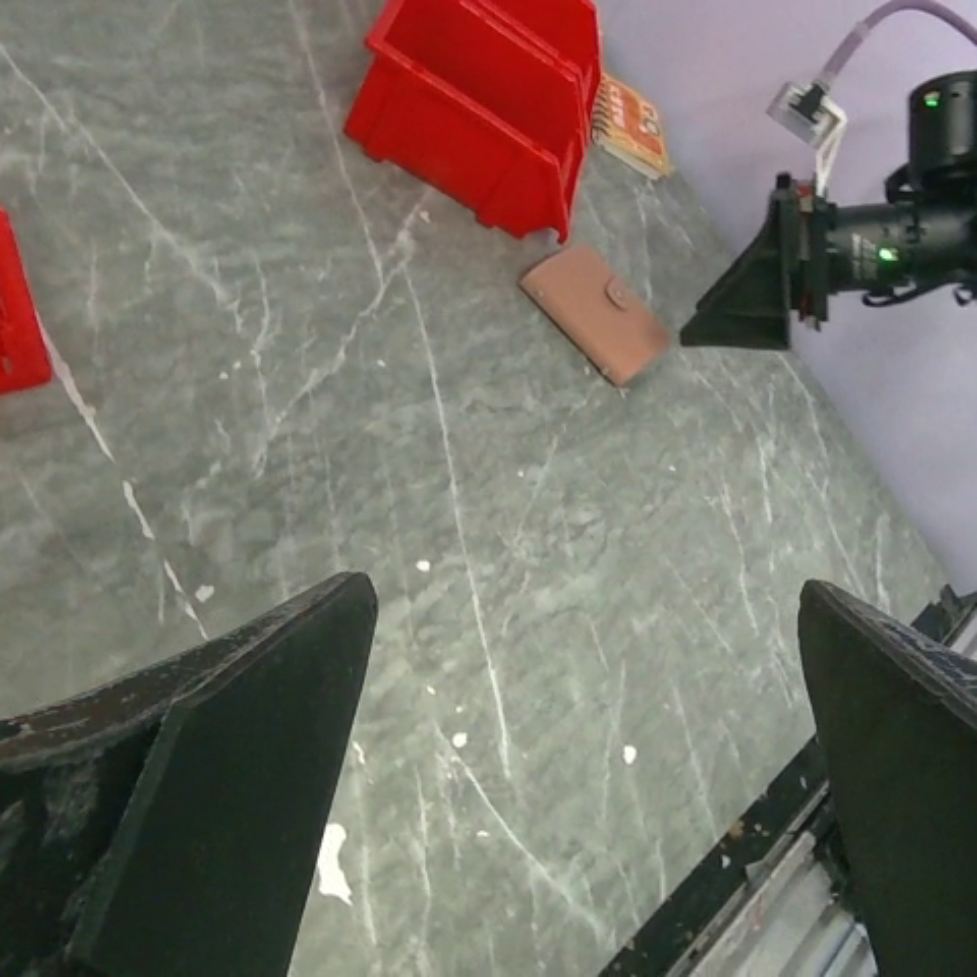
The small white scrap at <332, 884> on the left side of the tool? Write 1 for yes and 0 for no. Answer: 1
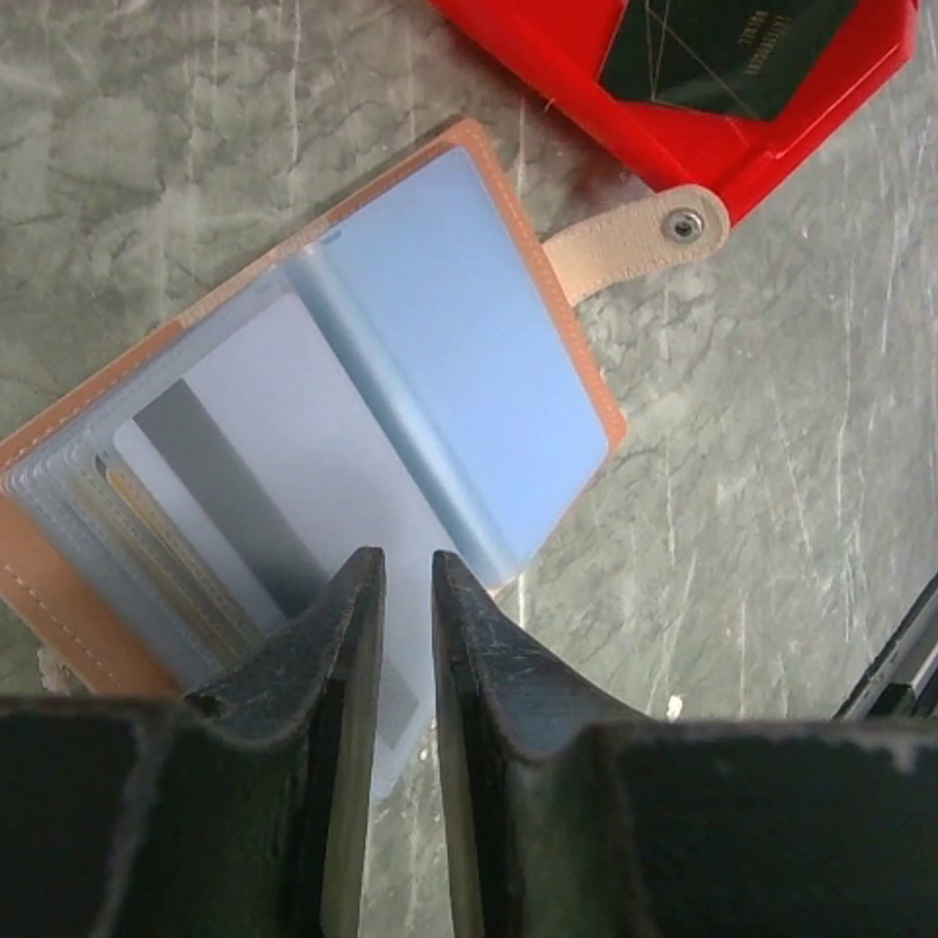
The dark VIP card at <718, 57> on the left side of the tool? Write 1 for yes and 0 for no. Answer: 0
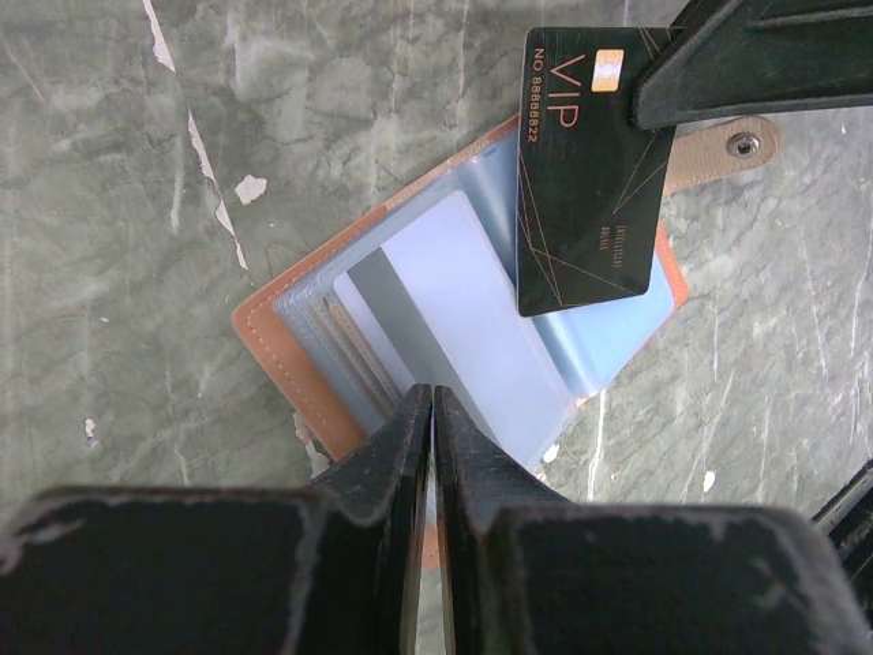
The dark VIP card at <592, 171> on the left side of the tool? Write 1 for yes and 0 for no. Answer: 0
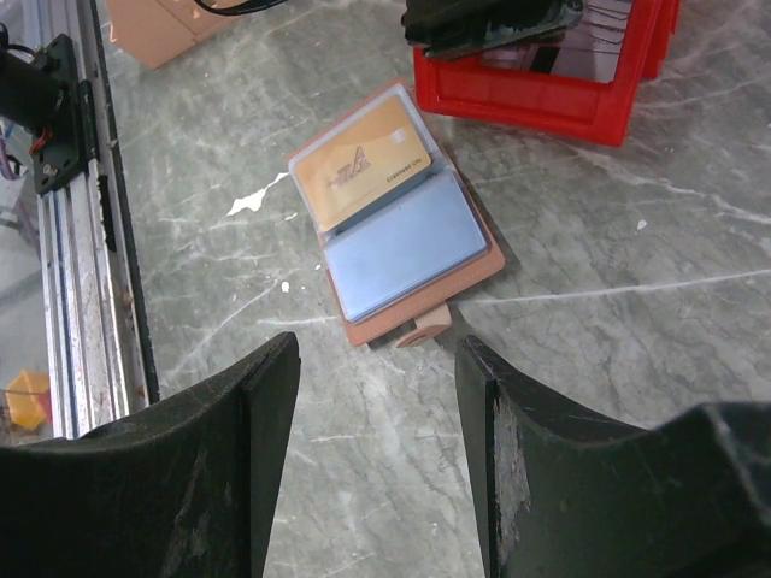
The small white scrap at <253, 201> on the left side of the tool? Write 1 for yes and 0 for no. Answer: 1
